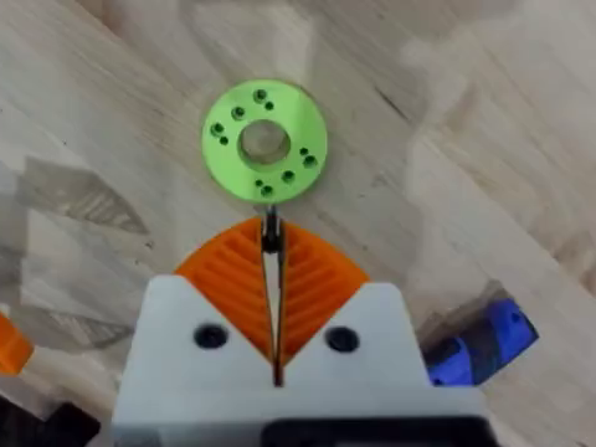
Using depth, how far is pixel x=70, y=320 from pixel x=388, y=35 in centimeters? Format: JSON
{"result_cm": 35.3}
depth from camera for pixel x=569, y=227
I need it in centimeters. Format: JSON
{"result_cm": 36.3}
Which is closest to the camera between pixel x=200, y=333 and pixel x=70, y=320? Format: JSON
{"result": "pixel x=200, y=333"}
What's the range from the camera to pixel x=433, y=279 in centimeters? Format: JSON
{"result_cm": 38.1}
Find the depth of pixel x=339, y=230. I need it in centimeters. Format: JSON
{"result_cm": 36.2}
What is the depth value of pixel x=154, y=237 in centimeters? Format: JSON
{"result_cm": 36.4}
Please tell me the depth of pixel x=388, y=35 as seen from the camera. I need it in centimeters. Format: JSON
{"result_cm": 30.2}
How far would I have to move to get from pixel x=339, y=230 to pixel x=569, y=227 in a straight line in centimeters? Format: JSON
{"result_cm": 17.4}
